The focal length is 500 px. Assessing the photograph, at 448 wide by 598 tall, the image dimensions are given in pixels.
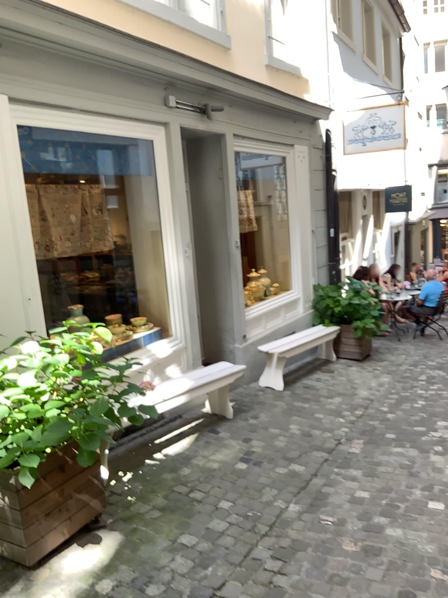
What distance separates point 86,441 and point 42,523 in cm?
58

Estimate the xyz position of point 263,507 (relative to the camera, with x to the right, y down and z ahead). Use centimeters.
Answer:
(23, 126, 301)

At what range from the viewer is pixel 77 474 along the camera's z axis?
2.60 m

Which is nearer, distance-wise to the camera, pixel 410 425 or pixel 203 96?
pixel 410 425

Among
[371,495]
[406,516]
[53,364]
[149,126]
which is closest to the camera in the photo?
[53,364]

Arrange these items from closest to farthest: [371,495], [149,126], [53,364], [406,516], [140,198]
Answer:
1. [53,364]
2. [406,516]
3. [371,495]
4. [149,126]
5. [140,198]

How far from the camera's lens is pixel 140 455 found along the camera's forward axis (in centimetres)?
375

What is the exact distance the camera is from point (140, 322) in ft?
15.7

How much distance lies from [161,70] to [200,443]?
9.82ft

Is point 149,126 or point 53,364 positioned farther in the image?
point 149,126

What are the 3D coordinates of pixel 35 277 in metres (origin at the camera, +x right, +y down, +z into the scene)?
(-1.23, -0.12, 3.25)

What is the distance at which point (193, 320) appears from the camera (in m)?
4.78

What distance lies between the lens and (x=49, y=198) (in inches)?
155

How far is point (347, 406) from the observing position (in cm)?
486

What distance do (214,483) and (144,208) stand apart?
2.53 m

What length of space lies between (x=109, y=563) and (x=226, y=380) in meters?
1.98

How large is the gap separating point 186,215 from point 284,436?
219 centimetres

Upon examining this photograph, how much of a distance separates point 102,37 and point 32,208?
51.1 inches

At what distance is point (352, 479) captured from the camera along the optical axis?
11.0 ft

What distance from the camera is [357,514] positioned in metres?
2.90

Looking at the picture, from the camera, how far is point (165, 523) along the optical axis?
280 centimetres

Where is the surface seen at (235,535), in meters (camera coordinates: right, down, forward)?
(0.06, 1.28, 2.71)
